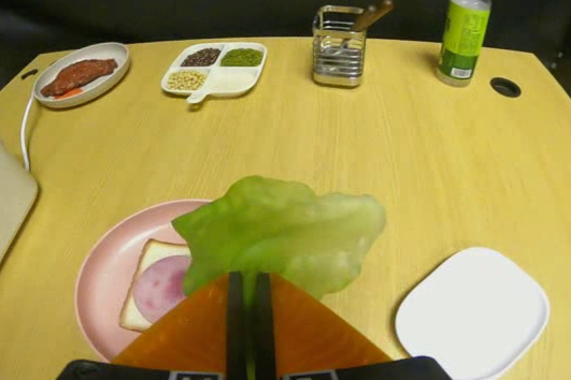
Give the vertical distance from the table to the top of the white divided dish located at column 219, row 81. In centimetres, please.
The top of the white divided dish located at column 219, row 81 is 1.9 centimetres above the table.
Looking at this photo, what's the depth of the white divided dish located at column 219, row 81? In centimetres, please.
The white divided dish located at column 219, row 81 appears at a camera distance of 52.7 centimetres.
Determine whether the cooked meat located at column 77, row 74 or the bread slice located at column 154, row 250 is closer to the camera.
In the depth comparison of the cooked meat located at column 77, row 74 and the bread slice located at column 154, row 250, the closer one is the bread slice.
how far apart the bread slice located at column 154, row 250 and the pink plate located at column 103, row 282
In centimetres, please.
A string stretched from the bread slice located at column 154, row 250 to the pink plate located at column 103, row 282 would measure 6.9 centimetres.
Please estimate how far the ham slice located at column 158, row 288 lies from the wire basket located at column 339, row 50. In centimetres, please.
The distance of the ham slice located at column 158, row 288 from the wire basket located at column 339, row 50 is about 40.9 centimetres.
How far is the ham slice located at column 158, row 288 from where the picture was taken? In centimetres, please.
The picture puts the ham slice located at column 158, row 288 at a depth of 25.4 centimetres.
